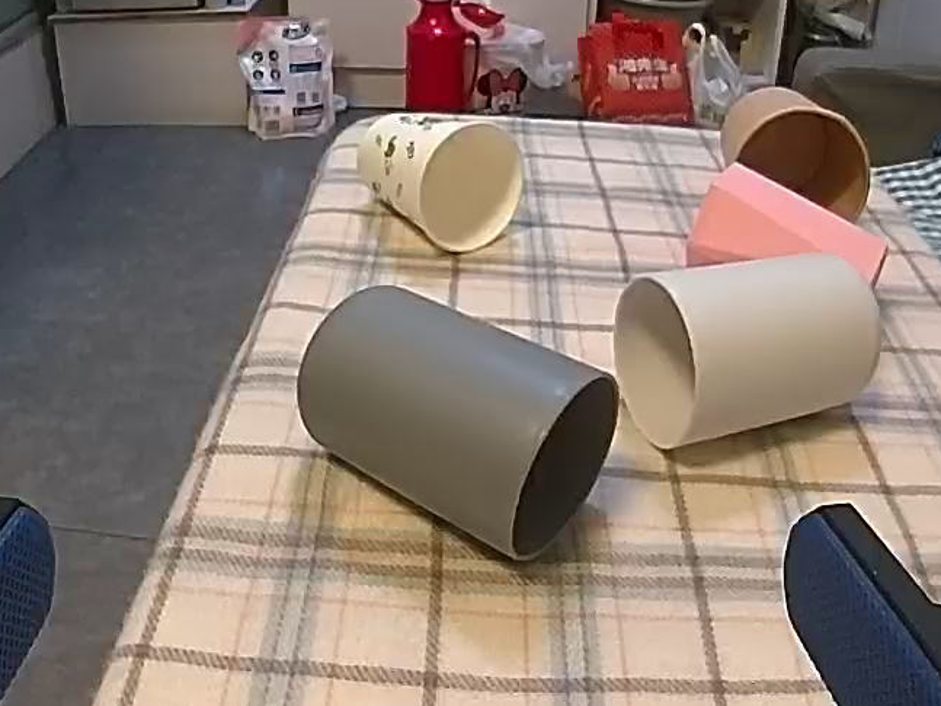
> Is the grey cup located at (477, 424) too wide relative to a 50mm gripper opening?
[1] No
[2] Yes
2
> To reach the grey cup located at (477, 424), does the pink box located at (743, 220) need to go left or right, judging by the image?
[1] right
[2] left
2
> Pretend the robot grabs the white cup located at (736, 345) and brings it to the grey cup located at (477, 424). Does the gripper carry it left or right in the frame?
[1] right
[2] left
2
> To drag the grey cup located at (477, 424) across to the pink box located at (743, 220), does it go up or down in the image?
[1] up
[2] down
1
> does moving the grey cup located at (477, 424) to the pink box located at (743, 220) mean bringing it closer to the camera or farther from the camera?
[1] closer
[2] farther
2
